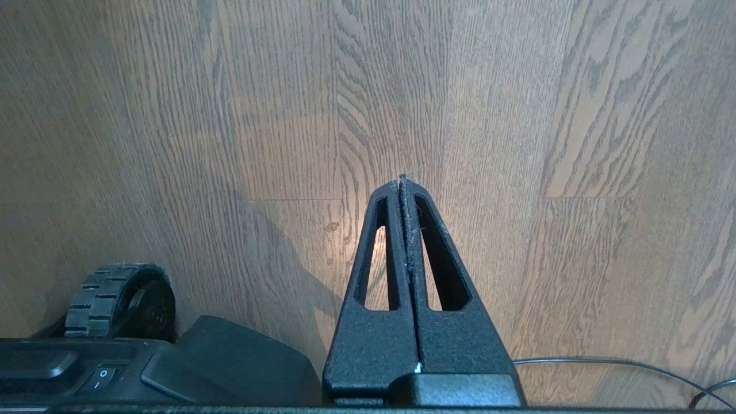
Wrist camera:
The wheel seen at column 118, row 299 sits 16.6 inches from the camera.
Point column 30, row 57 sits 16.2 inches from the camera.
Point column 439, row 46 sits 15.5 inches from the camera.
